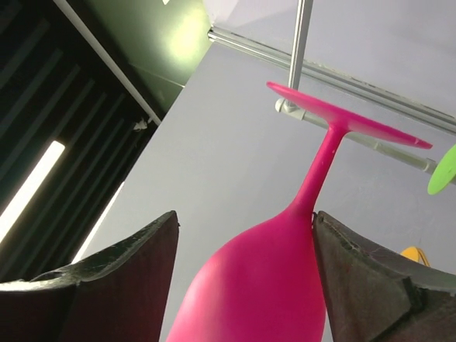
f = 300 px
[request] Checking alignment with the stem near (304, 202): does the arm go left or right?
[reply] right
